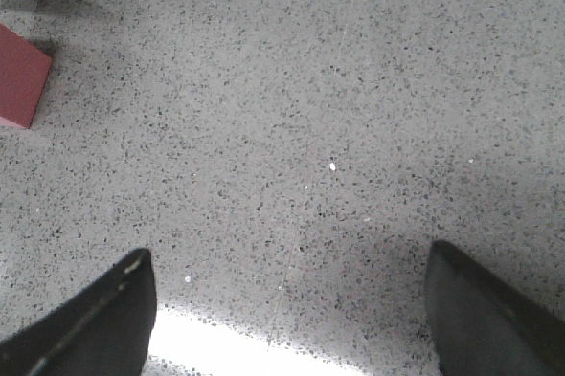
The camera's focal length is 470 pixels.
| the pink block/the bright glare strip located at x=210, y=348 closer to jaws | bright glare strip |
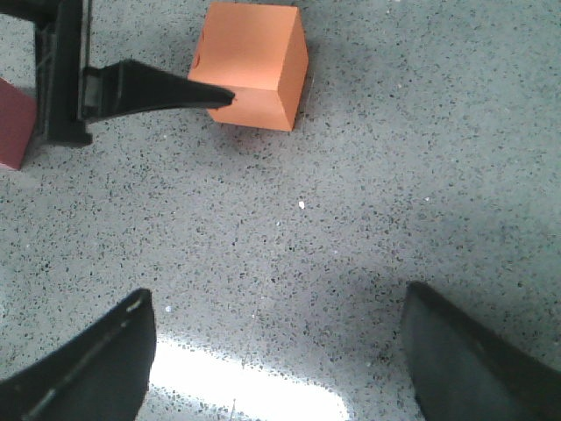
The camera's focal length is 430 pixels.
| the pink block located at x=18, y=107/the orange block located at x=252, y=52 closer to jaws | orange block |
